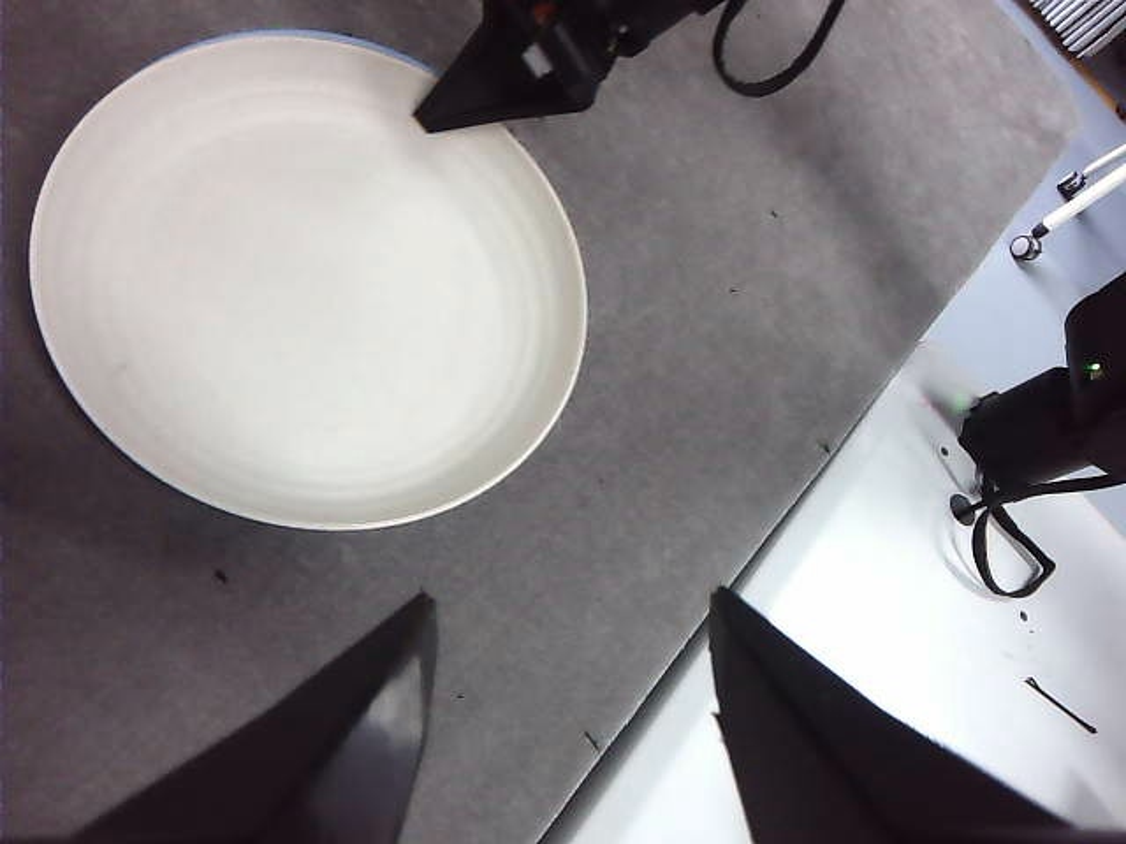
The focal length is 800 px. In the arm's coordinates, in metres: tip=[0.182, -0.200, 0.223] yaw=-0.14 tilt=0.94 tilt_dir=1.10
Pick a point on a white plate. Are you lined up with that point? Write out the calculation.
White plate: pixel (301, 283)
Where the gripper would land if lowered straight down: (354, 762)
Gap right in the image ~ -0.050 m
Gap up in the image ~ 0.182 m
Image right, in the arm's axes = (cos(yaw), sin(yaw)) = (cos(-0.14), sin(-0.14)) = (0.990, -0.140)
Image up, in the arm's axes = (-sin(yaw), cos(yaw)) = (0.140, 0.990)
Move = gap right * image right + gap up * image up = -0.050 * (0.990, -0.140) + 0.182 * (0.140, 0.990) = (-0.024, 0.187) m
Target = tip + move = (0.182, -0.200) + (-0.024, 0.187) = (0.158, -0.013) m
Distance to move = sqrt((-0.024)**2 + 0.187**2) = 0.189 m
Lined up (within 0.02 m)? 0.189 >= 0.02, so no
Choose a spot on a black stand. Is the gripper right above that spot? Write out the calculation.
Black stand: pixel (1038, 431)
Where the gripper would land if lowered straight down: (354, 762)
Gap right in the image ~ 0.364 m
Gap up in the image ~ 0.189 m
Image right, in the arm's axes = (cos(yaw), sin(yaw)) = (cos(-0.14), sin(-0.14)) = (0.990, -0.140)
Image up, in the arm's axes = (-sin(yaw), cos(yaw)) = (0.140, 0.990)
Move = gap right * image right + gap up * image up = 0.364 * (0.990, -0.140) + 0.189 * (0.140, 0.990) = (0.387, 0.136) m
Target = tip + move = (0.182, -0.200) + (0.387, 0.136) = (0.569, -0.064) m
Distance to move = sqrt(0.387**2 + 0.136**2) = 0.410 m
Lined up (within 0.02 m)? 0.410 >= 0.02, so no
